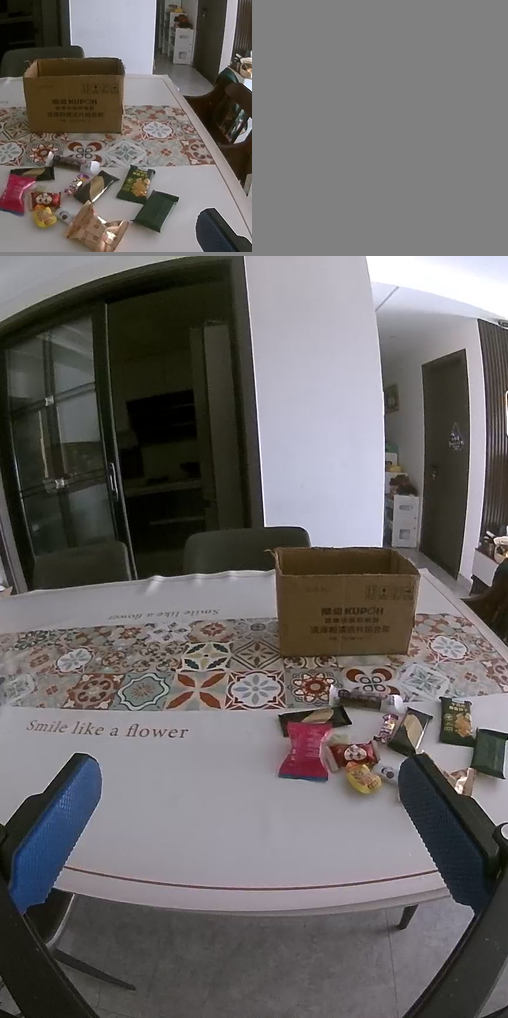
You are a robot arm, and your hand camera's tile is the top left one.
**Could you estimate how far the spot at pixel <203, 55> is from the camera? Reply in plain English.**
Depth: 337.4cm.

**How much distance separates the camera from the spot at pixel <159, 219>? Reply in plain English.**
Depth: 36.2cm.

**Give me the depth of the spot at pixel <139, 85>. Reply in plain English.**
Roughly 88.5cm.

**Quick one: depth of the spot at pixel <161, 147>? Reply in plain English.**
Looks like 55.5cm.

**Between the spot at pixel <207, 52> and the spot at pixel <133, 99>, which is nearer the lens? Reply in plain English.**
The nearer one is the spot at pixel <133, 99>.

